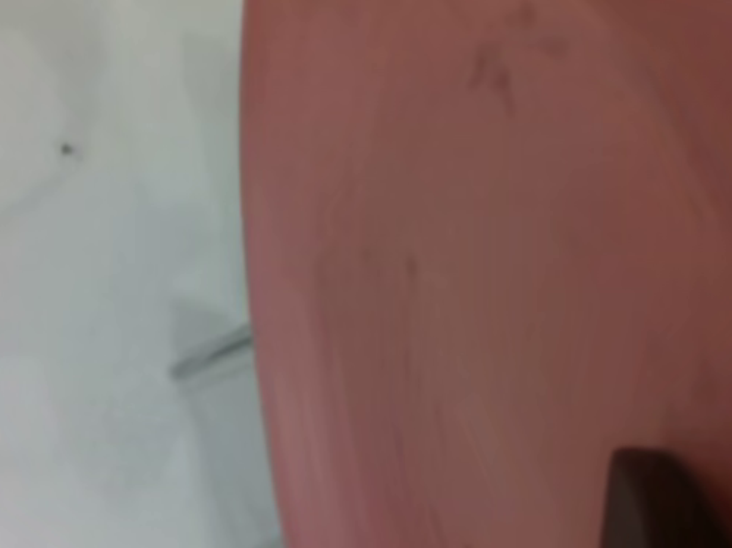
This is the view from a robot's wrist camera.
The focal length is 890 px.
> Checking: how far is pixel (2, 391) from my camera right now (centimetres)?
Roughly 34.3 cm.
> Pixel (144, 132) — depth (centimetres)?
Its depth is about 40.2 cm.
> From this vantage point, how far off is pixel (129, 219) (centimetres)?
The camera is 38.5 cm from pixel (129, 219).
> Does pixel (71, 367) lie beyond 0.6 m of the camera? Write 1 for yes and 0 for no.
0
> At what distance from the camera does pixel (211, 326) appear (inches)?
Looks like 15.0 in.
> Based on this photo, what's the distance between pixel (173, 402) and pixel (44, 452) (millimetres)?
Close to 52 mm.
